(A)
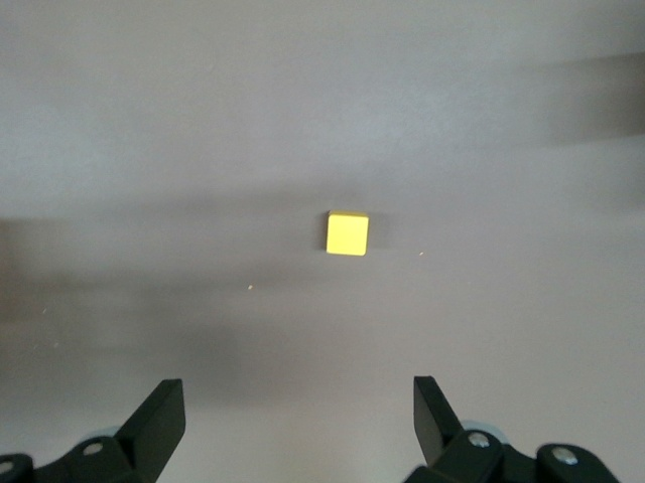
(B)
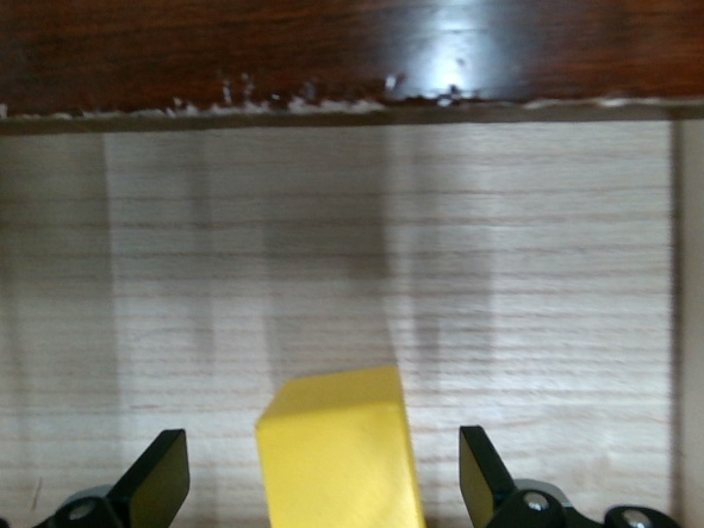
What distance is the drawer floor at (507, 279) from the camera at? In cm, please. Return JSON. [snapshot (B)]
{"result_cm": 18.8}
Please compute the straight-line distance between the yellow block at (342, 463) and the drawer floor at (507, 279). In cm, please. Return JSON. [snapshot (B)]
{"result_cm": 9.8}
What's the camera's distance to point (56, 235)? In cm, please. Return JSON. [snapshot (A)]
{"result_cm": 54.5}
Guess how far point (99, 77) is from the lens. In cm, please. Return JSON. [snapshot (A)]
{"result_cm": 49.9}
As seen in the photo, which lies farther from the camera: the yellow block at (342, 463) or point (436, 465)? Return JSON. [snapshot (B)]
{"result": "point (436, 465)"}
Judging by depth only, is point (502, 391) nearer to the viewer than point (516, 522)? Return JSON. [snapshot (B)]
{"result": false}
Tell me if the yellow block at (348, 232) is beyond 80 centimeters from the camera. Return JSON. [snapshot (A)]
{"result": false}
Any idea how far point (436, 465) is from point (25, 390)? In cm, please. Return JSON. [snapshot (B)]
{"result_cm": 18.1}
